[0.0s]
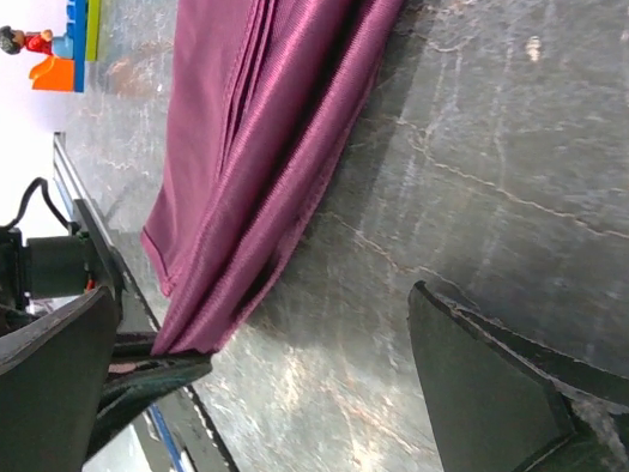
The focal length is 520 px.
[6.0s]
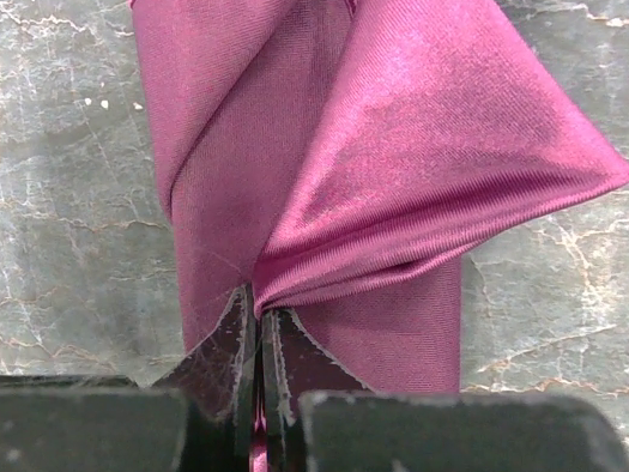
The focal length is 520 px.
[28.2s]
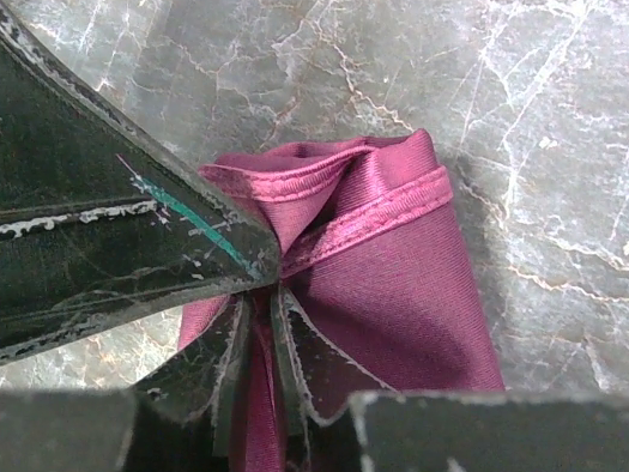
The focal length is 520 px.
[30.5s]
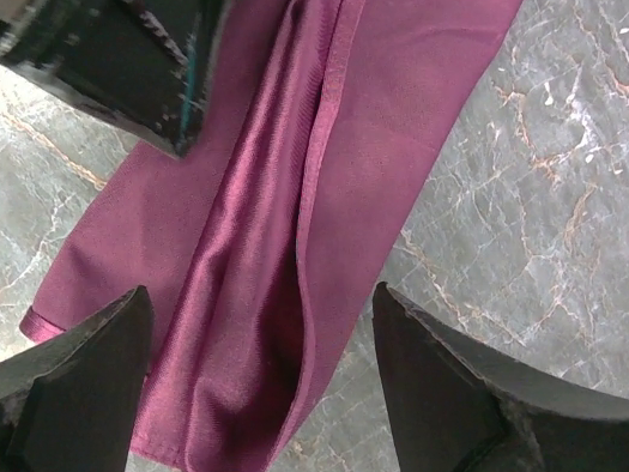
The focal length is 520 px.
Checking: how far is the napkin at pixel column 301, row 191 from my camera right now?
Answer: roughly 18.1 centimetres
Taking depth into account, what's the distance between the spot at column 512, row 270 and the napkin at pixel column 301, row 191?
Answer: roughly 10.6 centimetres
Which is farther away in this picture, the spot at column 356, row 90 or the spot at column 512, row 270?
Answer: the spot at column 512, row 270
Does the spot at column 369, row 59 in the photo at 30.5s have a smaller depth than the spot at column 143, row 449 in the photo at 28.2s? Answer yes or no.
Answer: no
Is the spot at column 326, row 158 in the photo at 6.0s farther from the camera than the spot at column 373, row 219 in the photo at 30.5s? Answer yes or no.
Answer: no
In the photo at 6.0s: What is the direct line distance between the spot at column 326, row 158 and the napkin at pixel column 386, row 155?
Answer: roughly 1.5 centimetres
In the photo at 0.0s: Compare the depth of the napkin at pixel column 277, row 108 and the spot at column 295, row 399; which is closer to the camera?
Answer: the napkin at pixel column 277, row 108
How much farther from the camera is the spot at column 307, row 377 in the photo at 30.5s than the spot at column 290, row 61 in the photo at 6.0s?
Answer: 2.3 centimetres
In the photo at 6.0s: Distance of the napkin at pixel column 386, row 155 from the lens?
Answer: roughly 12.9 centimetres
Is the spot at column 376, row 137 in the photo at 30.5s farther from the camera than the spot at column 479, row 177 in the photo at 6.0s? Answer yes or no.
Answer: yes
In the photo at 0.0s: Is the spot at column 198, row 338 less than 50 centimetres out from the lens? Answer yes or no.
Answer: yes
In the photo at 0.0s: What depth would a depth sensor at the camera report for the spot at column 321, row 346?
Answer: roughly 20.1 centimetres
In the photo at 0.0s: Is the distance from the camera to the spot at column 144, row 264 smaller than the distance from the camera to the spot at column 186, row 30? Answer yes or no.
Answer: no
